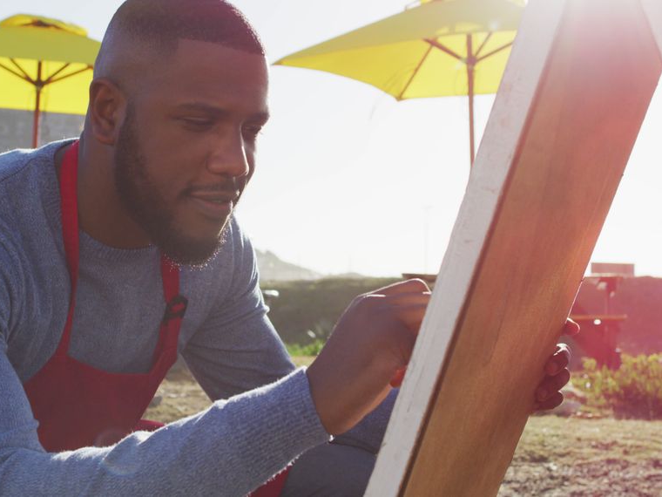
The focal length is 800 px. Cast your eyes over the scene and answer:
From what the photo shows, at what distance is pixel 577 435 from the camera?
4.09 metres

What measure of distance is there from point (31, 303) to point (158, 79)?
0.49 metres

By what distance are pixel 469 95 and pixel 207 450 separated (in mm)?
7513

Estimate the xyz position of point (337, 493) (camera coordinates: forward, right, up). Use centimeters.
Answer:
(186, 1, -57)

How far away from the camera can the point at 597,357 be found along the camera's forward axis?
24.7 ft

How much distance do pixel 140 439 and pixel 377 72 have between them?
7.93m

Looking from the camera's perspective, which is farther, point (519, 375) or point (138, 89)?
point (138, 89)

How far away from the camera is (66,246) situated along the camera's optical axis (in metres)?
1.55

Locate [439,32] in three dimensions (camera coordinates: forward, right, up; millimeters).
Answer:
(6627, 889, 1772)

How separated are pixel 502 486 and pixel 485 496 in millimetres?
1896

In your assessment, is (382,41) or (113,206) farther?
(382,41)

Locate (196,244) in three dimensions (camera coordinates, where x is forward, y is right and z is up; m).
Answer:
(1.58, -0.27, 0.01)

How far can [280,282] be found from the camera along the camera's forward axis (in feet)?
48.5

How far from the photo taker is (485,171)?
34.1 inches

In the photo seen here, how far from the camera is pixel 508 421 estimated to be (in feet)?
4.33

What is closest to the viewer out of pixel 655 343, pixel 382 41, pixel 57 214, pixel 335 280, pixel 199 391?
pixel 57 214

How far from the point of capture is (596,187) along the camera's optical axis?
113 cm

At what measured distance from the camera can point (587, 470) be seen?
3.43 meters

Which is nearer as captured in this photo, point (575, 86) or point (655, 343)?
point (575, 86)

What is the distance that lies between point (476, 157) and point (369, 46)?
634cm

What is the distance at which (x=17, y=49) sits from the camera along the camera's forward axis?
763cm

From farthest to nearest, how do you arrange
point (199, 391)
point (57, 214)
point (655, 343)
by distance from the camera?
point (655, 343)
point (199, 391)
point (57, 214)

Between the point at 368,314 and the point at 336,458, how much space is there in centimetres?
94
